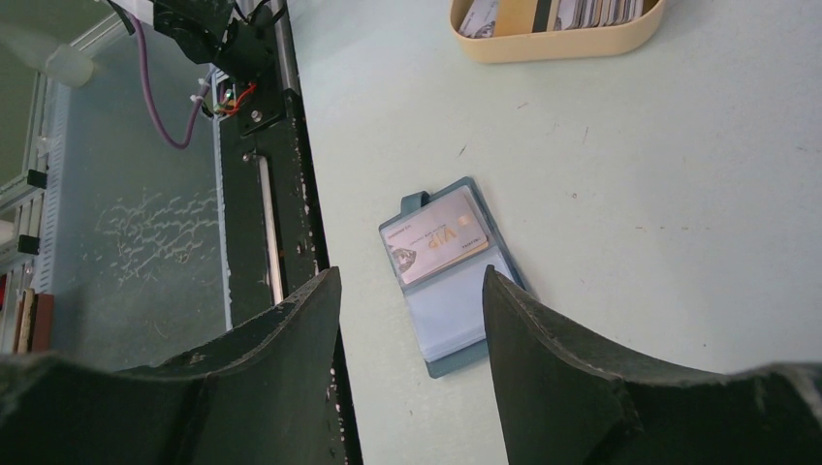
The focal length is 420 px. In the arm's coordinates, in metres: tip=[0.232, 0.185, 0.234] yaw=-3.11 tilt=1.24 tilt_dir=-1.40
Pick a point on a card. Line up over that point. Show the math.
Card: pixel (432, 239)
Spot straight below the gripper: (513, 330)
Gap right in the picture ≈ -0.065 m
Gap up in the picture ≈ 0.083 m
Picture right, in the arm's axes = (cos(yaw), sin(yaw)) = (cos(-3.11), sin(-3.11)) = (-1.000, -0.032)
Picture up, in the arm's axes = (-sin(yaw), cos(yaw)) = (0.032, -1.000)
Move = gap right * picture right + gap up * picture up = -0.065 * (-1.000, -0.032) + 0.083 * (0.032, -1.000) = (0.068, -0.081) m
Goal = tip + move = (0.232, 0.185) + (0.068, -0.081) = (0.300, 0.104) m
Length of the move = sqrt(0.068^2 + (-0.081)^2) = 0.106 m
Lined up before moving (within 0.02 m)? 0.106 >= 0.02, so no
